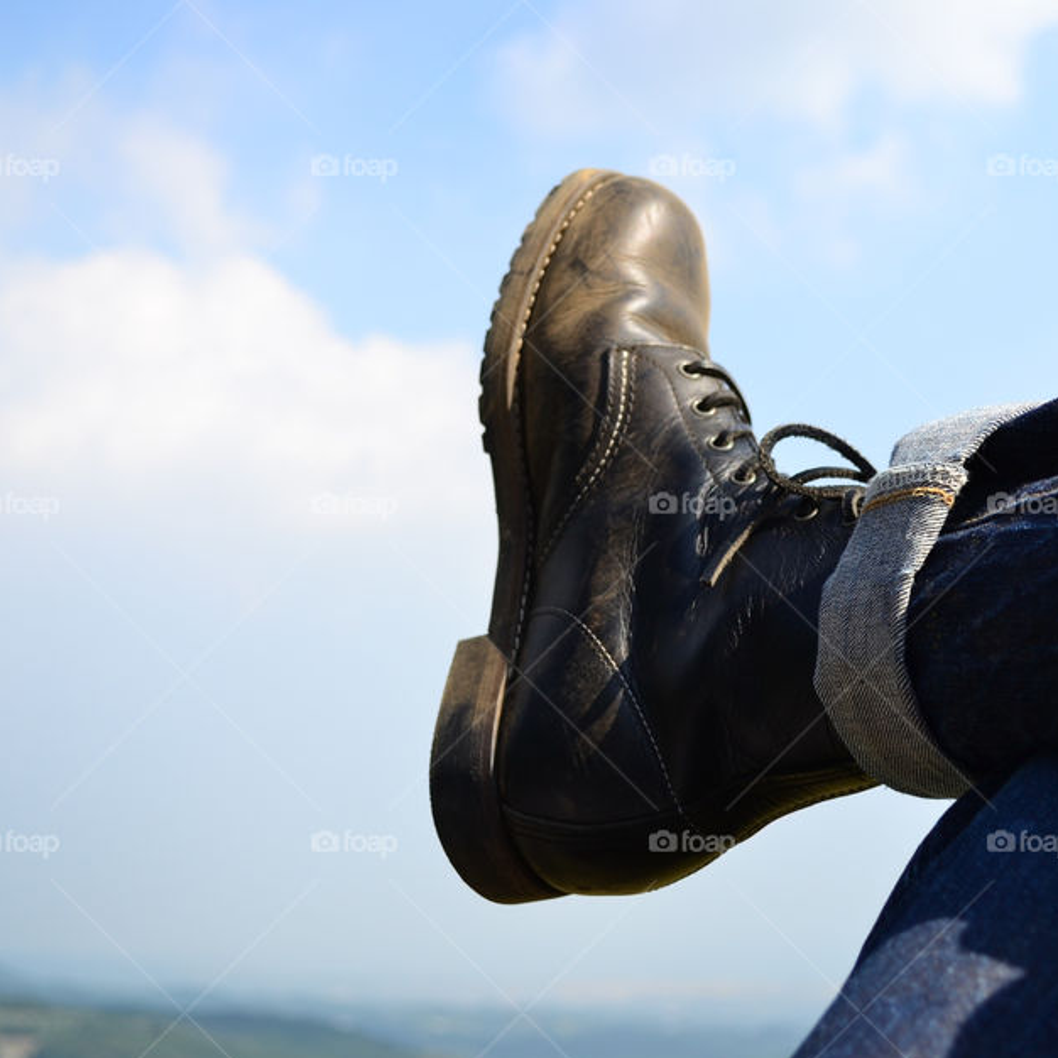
The black leather boot at (632,575) — depth? Answer in inches. Answer: about 35.2 in
What's the camera depth reading for the boot heel at (475,778)? Answer in inches. Answer: about 36.0 in
Given pixel (1033,739) and pixel (551,463), return the one farther from the camera. Answer: pixel (551,463)
What's the camera's distance to the boot sole at (509,595)? Answer in inches. Answer: about 37.9 in
distance camera pixel (555,671)
Answer in inches. Answer: about 35.5 in
Can you estimate how far the boot heel at (475,778) is from the black leather boot at (632,575)? Answer in inches. Answer: about 4.4 in
